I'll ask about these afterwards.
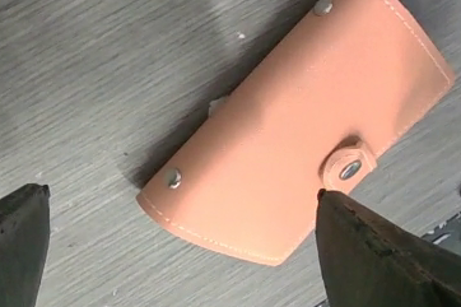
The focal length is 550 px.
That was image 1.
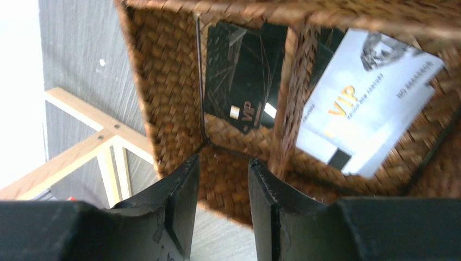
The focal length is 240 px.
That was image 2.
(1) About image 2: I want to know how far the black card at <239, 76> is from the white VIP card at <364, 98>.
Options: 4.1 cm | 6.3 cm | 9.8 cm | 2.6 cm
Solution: 9.8 cm
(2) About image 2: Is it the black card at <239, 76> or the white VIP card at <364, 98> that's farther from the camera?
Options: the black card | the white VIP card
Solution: the black card
